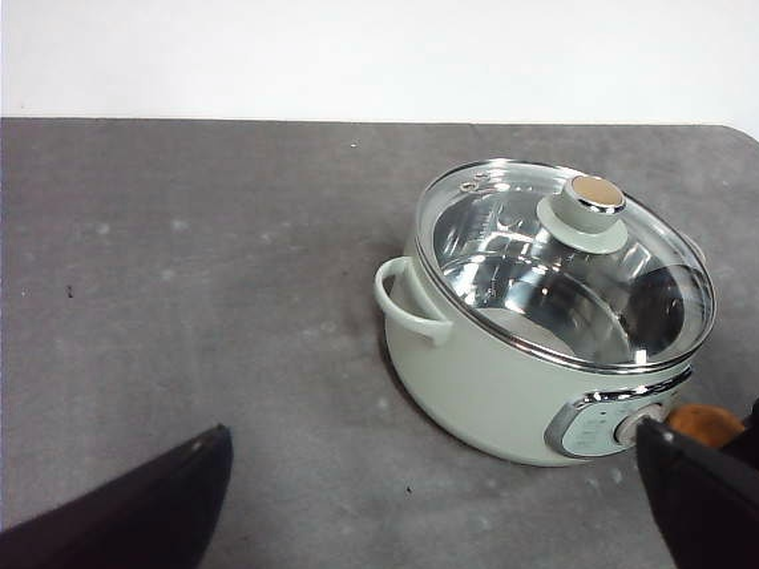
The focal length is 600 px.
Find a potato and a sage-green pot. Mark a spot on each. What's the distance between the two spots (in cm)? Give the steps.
Potato: at (706, 423), depth ≈ 50.0 cm
Sage-green pot: at (492, 379), depth ≈ 40.2 cm
Difference in the image plane ≈ 19.1 cm
Depth difference = 50.0 − 40.2 = 9.8 cm
Distance = √(difference in the image plane² + depth difference²) = √(19.1² + 9.8²) = 21.5 cm
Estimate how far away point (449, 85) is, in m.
0.81
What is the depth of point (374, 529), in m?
0.42
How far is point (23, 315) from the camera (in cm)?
47.2
